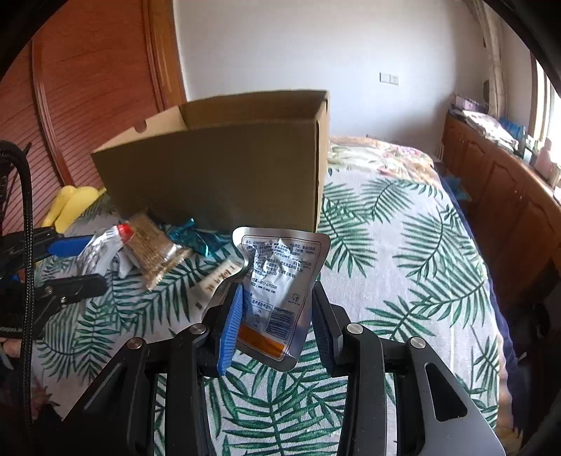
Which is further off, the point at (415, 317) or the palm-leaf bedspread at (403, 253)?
The palm-leaf bedspread at (403, 253)
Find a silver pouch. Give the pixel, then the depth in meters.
(279, 281), 0.12 metres
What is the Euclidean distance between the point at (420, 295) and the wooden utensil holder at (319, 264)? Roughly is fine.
I don't see the wooden utensil holder anywhere in the frame.
